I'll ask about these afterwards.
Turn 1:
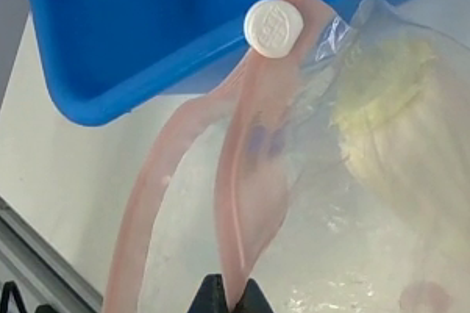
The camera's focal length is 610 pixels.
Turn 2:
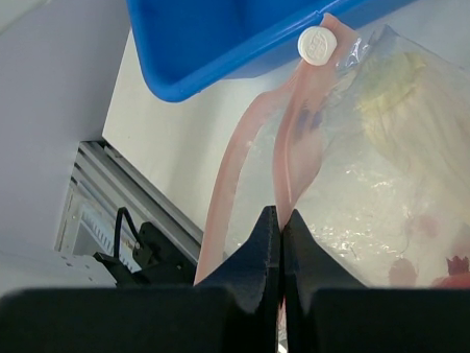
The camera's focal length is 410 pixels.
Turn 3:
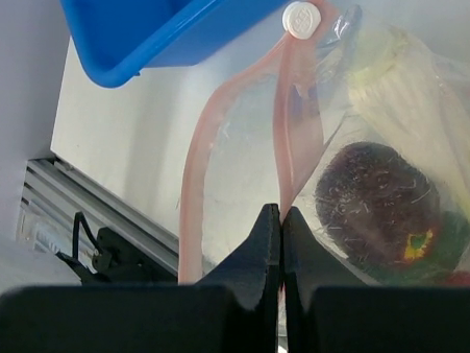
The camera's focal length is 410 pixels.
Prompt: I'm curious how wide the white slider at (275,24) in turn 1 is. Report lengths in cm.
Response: 1.5 centimeters

